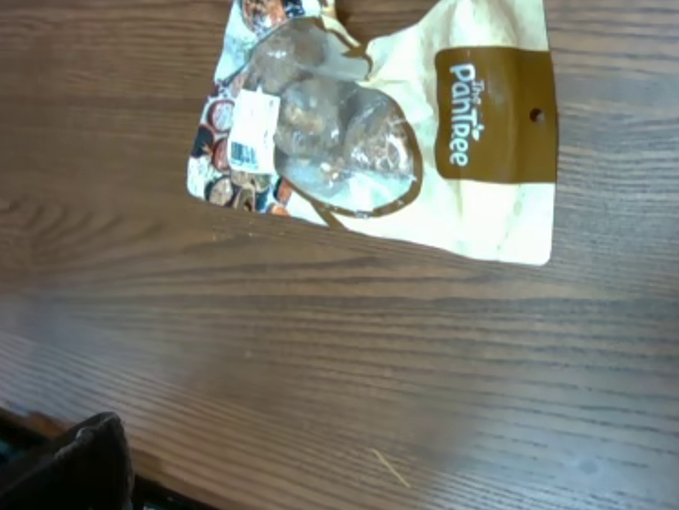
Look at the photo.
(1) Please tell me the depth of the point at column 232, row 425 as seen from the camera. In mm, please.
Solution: 442 millimetres
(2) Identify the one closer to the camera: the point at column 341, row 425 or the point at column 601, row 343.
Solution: the point at column 601, row 343
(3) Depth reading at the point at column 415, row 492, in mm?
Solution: 365 millimetres
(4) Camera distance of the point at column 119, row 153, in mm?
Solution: 477 millimetres
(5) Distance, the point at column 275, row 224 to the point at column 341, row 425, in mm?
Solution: 138 millimetres
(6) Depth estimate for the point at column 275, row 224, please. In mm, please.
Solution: 402 millimetres
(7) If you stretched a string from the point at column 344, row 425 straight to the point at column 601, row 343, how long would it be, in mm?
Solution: 174 millimetres
